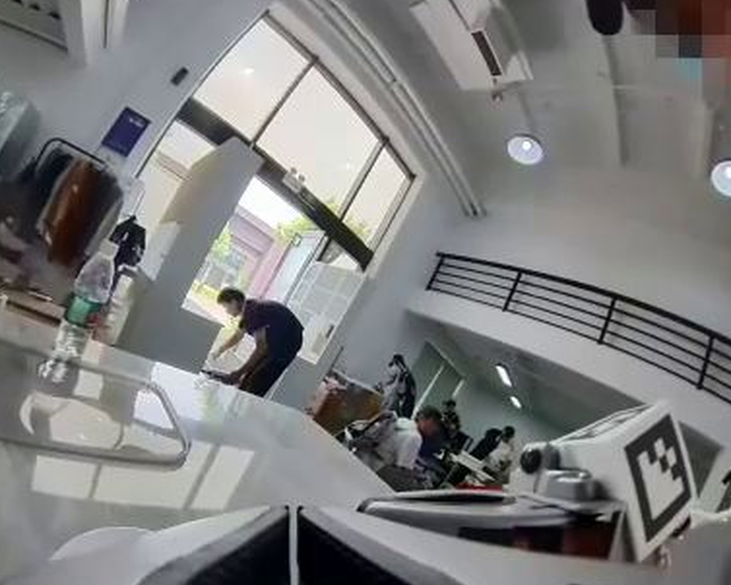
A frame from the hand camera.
how much further is the surface at x=534, y=386 than the surface at x=270, y=450 from the cam
Answer: The offset in depth of the surface at x=534, y=386 relative to the surface at x=270, y=450 is 17.4 feet.
What's the range from the camera to the surface at x=431, y=388?
Answer: The scene depth at the surface at x=431, y=388 is 22.9 feet.
Give the depth of the surface at x=448, y=105 relative to the camera.
Answer: The surface at x=448, y=105 is at a depth of 17.0 feet.
closer to camera: the surface at x=297, y=310 or the surface at x=274, y=502?
Answer: Comparing the surface at x=297, y=310 with the surface at x=274, y=502, the nearer to the camera is the surface at x=274, y=502.
How far is the surface at x=534, y=386 to the surface at x=297, y=310?
Answer: The actual distance between the surface at x=534, y=386 and the surface at x=297, y=310 is close to 17.1 feet.
Range to the surface at x=241, y=268?
Answer: Seen from the camera, the surface at x=241, y=268 lies at a depth of 12.7 feet.
how far is it the surface at x=448, y=105 to the surface at x=431, y=388
Answer: The surface at x=448, y=105 and the surface at x=431, y=388 sit about 19.4 feet from each other.
Please determine how far apart the surface at x=270, y=450 and the surface at x=274, y=502 are.
Answer: Measured in 3D, the distance from the surface at x=270, y=450 to the surface at x=274, y=502 is 0.6 feet.
